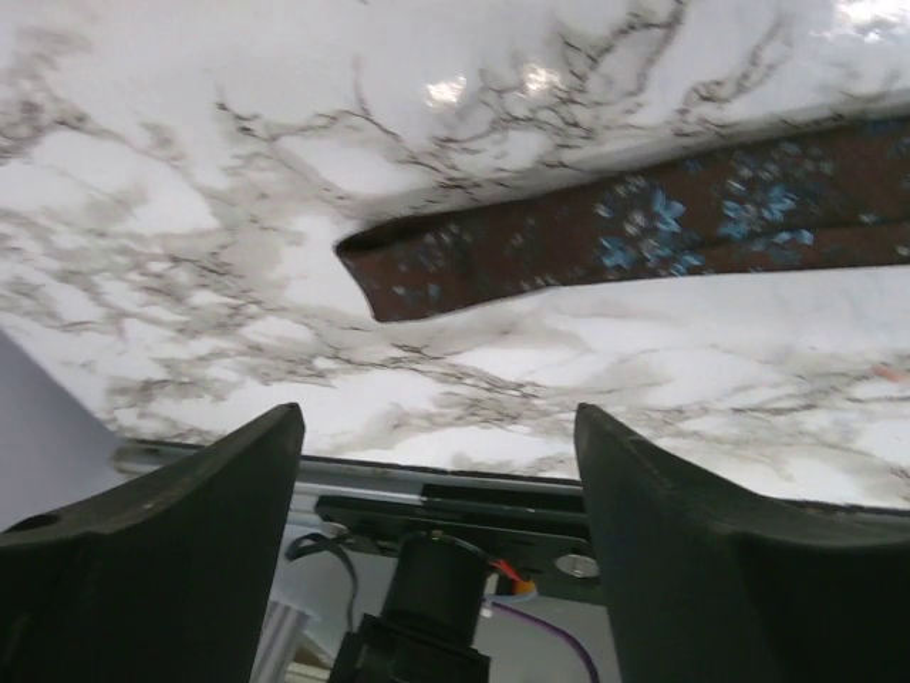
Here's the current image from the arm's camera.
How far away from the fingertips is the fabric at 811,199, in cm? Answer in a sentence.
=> The fabric at 811,199 lies roughly 11.9 cm from the fingertips.
